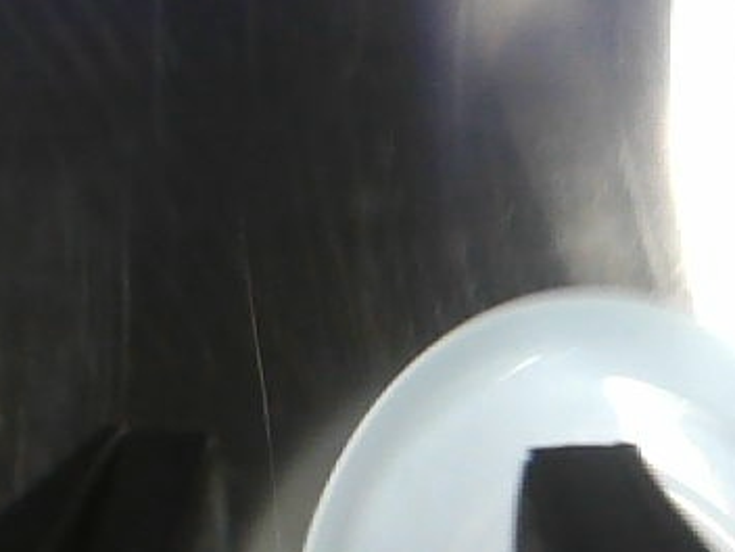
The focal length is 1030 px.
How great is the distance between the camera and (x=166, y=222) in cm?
24.1

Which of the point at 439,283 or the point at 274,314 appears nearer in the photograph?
the point at 274,314

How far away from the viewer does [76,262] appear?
0.230 meters

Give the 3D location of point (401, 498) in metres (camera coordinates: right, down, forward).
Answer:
(0.008, 0.051, 0.236)

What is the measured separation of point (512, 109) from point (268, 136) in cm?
7.7

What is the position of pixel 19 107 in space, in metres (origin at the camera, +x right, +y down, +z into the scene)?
(-0.080, -0.039, 0.237)

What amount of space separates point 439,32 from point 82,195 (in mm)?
117

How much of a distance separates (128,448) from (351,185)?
0.549 ft

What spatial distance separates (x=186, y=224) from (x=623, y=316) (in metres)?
0.123

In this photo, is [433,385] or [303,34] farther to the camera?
[303,34]

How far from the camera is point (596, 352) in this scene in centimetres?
27.7

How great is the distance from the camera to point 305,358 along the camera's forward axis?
24.4 centimetres

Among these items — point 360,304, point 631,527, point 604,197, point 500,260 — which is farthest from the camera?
point 604,197

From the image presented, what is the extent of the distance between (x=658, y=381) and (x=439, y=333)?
6.6 centimetres

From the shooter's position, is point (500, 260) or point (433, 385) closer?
point (433, 385)

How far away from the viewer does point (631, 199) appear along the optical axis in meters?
0.304

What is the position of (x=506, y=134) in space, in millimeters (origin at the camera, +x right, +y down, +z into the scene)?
(39, -40, 293)

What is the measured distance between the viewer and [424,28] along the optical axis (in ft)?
0.966

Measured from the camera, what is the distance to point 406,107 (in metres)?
0.282

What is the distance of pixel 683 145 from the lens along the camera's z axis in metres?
0.321

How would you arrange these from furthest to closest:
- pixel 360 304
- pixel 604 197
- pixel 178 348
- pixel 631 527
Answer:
pixel 604 197 → pixel 360 304 → pixel 178 348 → pixel 631 527

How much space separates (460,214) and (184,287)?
0.080 metres

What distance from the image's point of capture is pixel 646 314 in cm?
29.0
